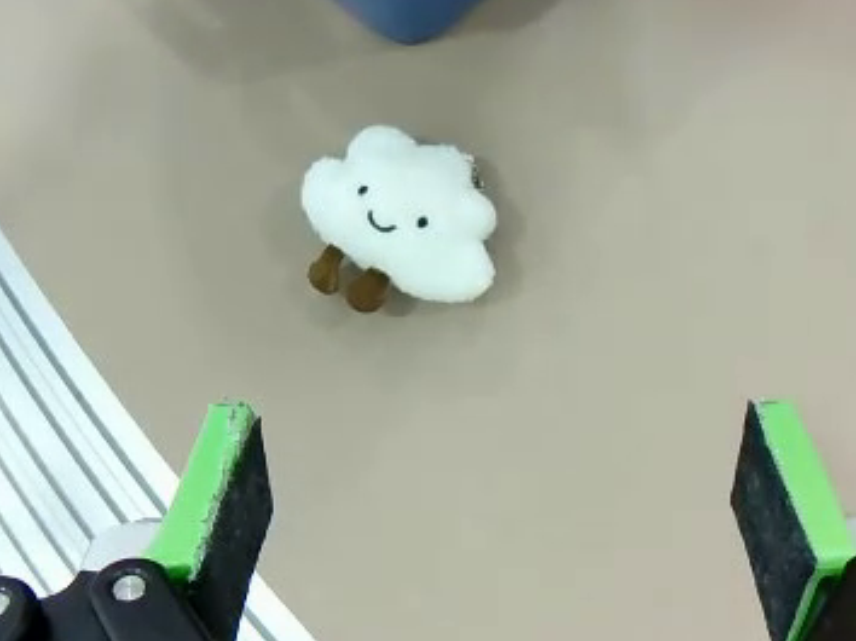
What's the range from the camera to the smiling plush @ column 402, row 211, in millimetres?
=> 402 millimetres
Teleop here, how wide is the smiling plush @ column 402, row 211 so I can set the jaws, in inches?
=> 3.4 inches
